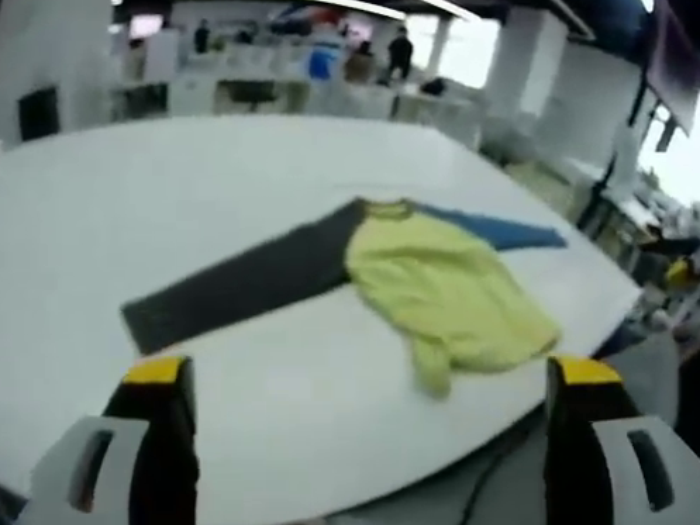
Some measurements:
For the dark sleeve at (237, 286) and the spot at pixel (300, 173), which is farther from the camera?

the spot at pixel (300, 173)

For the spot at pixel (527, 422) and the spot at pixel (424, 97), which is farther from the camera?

the spot at pixel (424, 97)

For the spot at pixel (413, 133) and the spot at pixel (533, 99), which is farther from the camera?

the spot at pixel (533, 99)

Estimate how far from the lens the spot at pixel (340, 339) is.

355 mm

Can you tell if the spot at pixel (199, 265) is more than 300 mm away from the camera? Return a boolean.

true

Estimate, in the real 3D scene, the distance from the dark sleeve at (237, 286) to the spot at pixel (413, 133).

1054 mm

